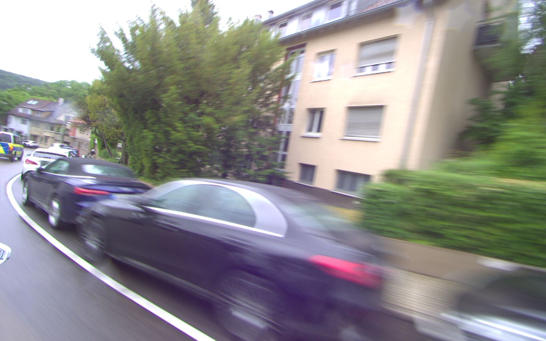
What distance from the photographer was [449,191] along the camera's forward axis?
491cm

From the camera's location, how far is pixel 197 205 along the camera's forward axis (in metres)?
3.22

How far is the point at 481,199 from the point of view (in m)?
4.71

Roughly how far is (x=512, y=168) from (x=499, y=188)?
5.03 feet

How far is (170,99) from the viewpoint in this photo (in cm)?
898

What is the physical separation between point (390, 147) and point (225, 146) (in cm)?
641

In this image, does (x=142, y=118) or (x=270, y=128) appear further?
(x=270, y=128)

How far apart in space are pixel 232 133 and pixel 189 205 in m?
7.25

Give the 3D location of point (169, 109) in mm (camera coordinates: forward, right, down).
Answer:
(9316, -3489, -2206)

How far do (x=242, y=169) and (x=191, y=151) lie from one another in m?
2.44

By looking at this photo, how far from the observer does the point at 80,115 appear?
2079 cm

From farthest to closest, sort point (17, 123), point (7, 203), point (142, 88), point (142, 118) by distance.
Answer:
point (17, 123) > point (142, 118) > point (142, 88) > point (7, 203)

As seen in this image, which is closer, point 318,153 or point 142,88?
point 142,88

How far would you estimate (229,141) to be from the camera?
10.4 metres

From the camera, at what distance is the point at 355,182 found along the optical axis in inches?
478

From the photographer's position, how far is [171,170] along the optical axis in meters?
10.5

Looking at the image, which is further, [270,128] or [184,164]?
[270,128]

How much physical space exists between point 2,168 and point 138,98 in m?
11.8

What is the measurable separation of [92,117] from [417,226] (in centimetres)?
1843

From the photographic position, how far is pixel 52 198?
5675 millimetres

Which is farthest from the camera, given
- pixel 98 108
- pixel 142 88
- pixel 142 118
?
pixel 98 108

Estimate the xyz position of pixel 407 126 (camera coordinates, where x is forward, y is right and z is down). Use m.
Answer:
(10.51, 4.99, -1.86)

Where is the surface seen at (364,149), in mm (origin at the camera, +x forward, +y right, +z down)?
(11709, 3787, -1171)
